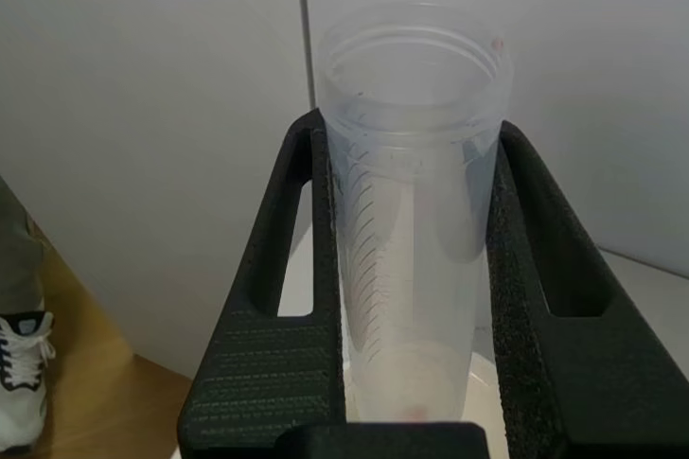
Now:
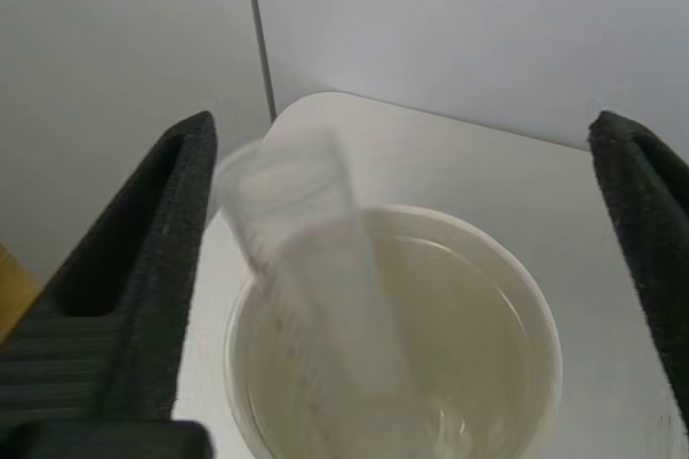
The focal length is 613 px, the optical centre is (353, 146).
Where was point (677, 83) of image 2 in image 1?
[682, 204]
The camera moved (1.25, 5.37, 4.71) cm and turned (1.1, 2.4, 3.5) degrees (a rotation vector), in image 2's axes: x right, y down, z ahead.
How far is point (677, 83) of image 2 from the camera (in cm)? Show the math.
Same point in image 1: (682, 204)
Lens distortion: small
Without the rotation = (682, 204) rotated by (-1.1, -2.4, -3.5) degrees = (653, 195)
Parallax in y = 195 - 83 = 112 px
Pixels from centre = 195 - 146 = 49 px
Depth = (focal length × move down - pixels from centre × move ahead) / parallax = (613 × 5.37 - 49 × 4.71) / 112 = (3291.81 - 230.79) / 112 = 3061.02 / 112 = 27.3 cm
